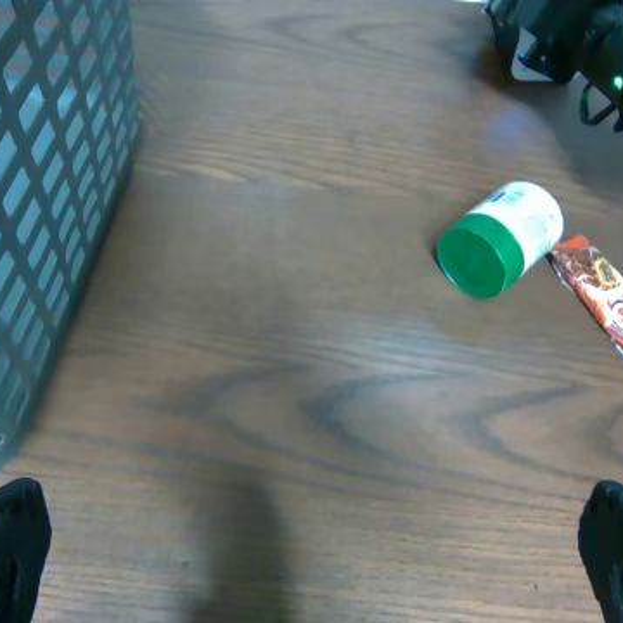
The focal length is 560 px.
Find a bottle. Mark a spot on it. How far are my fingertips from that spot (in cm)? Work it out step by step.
Where the fingertips would meet: pixel (303, 512), depth: about 9.5 cm
Bottle: pixel (507, 232), depth: about 42.1 cm
Forward = object depth - fingertip depth = 42.1 - 9.5 = 32.6 cm
Right of the fingertips: about 15.0 cm
Down from the fingertips: about -9.4 cm
Total distance = sqrt(forward^2 + right^2 + down^2) = sqrt(32.6^2 + 15.0^2 + (-9.4)^2) = 37.1 cm
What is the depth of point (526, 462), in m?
0.40
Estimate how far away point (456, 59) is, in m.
0.64
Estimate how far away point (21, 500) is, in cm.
9.4
